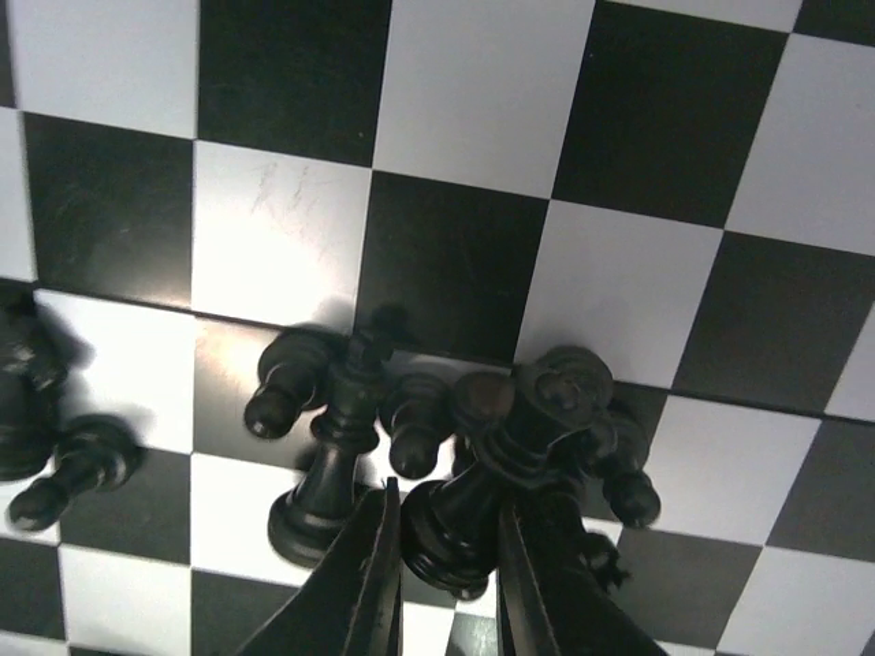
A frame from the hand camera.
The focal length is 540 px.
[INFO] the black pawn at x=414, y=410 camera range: 3.8 inches.
